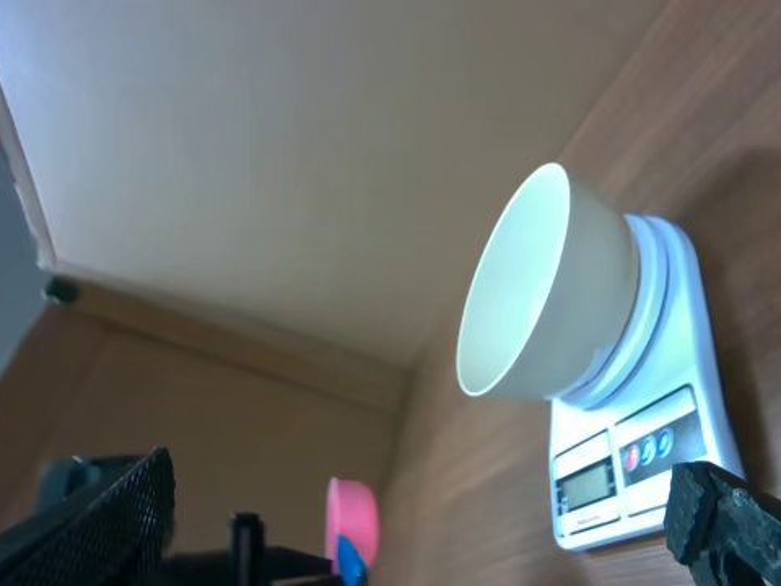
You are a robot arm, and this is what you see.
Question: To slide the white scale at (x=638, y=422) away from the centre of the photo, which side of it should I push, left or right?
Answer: left

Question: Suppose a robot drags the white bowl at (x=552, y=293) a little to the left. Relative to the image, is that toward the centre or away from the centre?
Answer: toward the centre

